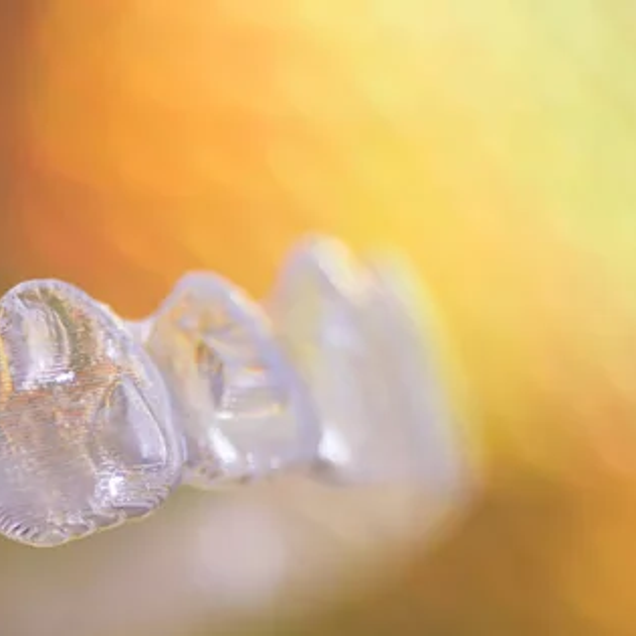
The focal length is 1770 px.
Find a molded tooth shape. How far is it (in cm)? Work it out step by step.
Location: (65, 416)
Edges: (25, 283), (99, 527)
Span in pixels = √((99 − 25)² + (527 − 283)²) = 255 px
Real span ≈ 1.0 cm
Depth = focal length × real span ÷ span in pixels = 1770 × 1.0 ÷ 255 = 6.9 cm
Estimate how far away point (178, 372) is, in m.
0.075
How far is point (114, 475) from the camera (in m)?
0.069
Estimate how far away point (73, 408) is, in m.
0.070
